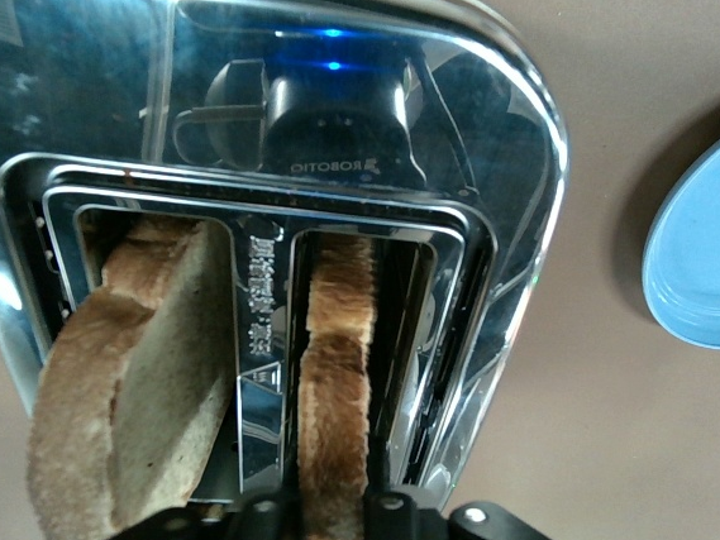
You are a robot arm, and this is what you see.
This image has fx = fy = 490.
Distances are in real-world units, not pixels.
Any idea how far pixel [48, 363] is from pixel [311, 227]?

6.7 centimetres

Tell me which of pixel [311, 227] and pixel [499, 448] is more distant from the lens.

pixel [499, 448]

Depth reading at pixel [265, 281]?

13.0 centimetres

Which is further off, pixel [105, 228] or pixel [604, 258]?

pixel [604, 258]

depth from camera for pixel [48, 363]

11.1 centimetres

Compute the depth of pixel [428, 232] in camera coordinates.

12.2 centimetres

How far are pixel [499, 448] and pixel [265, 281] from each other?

41.0 centimetres

